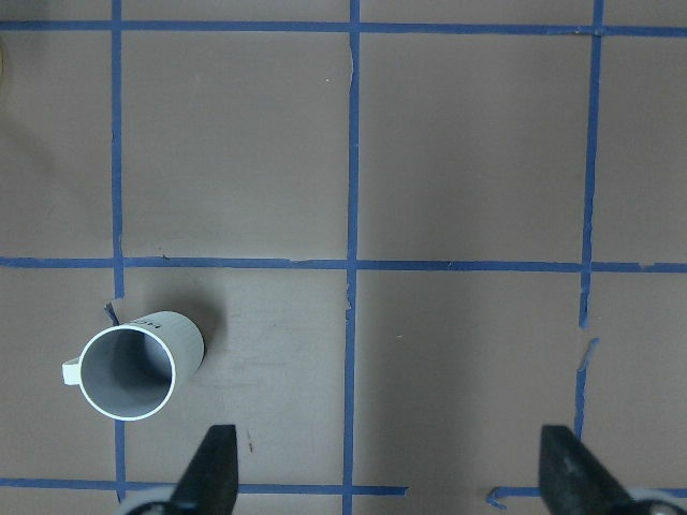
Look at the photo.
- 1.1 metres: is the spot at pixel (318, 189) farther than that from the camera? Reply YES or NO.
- NO.
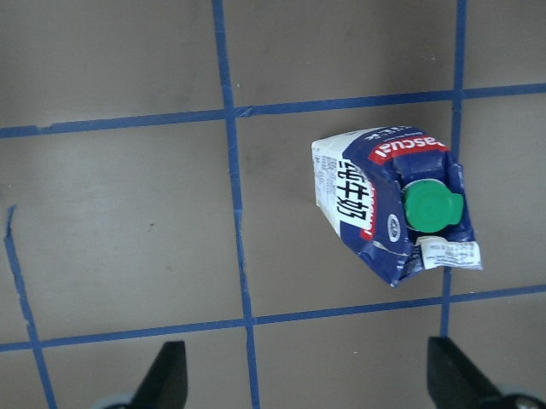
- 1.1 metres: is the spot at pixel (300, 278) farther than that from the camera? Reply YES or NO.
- NO.
